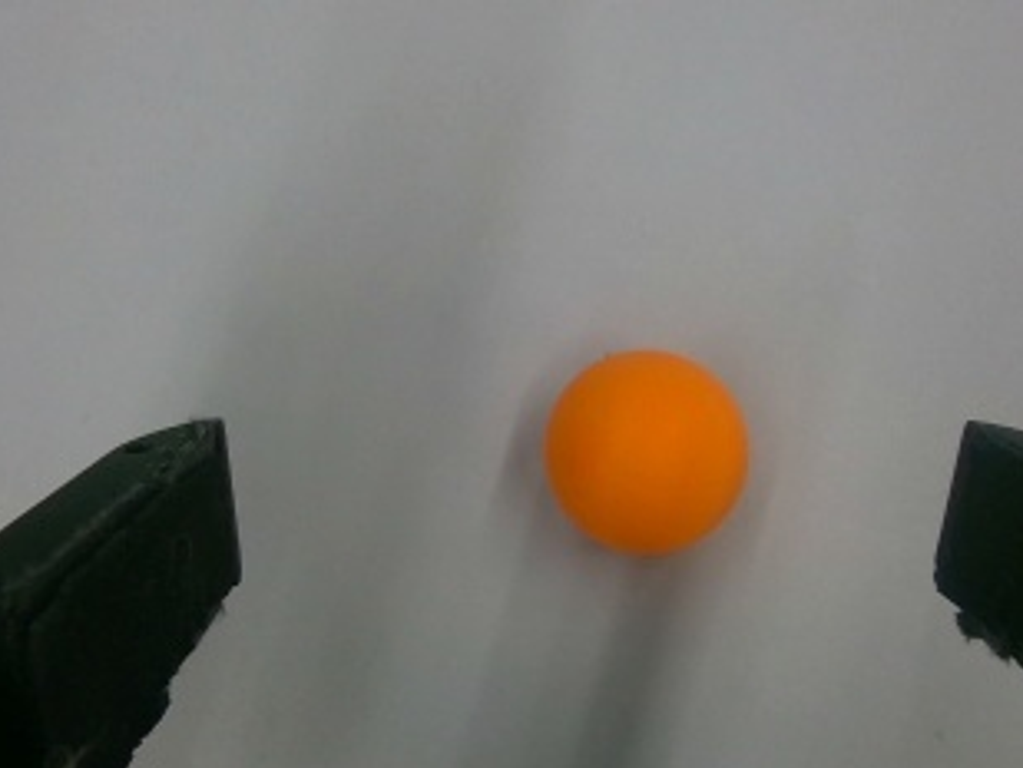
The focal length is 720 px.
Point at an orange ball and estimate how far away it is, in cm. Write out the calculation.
Position in the image: (647, 435)
Endpoints: (647, 352), (647, 554)
Size in pixels = 554 - 352 = 202 px
True size: about 4.0 cm
Distance from the camera = focal length * true size / size in pixels = 720 * 4.0 / 202 = 14.3 cm
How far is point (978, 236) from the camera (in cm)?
16.8
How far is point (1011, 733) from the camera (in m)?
0.150
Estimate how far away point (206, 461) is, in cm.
7.9
